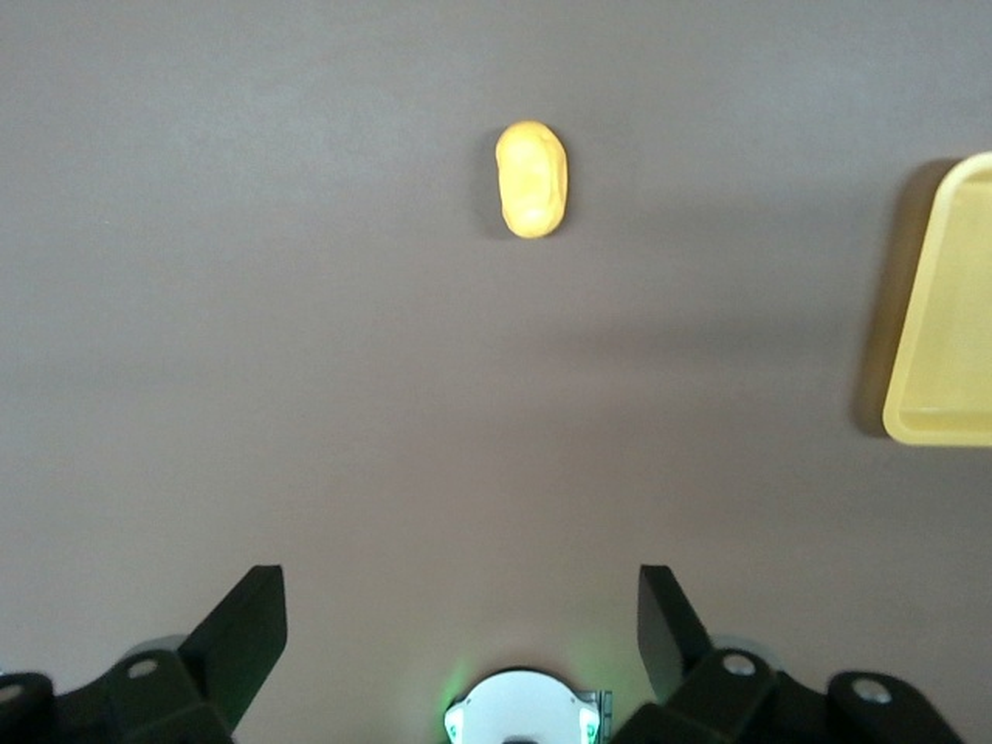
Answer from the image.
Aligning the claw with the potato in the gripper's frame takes 3.4cm to the right and 18.8cm up.
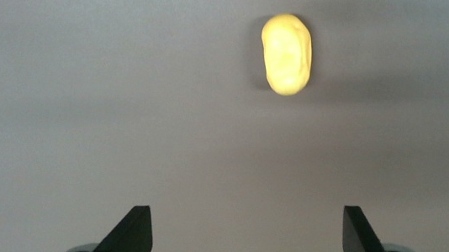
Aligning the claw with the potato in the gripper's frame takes 3.0cm to the right and 9.8cm up.
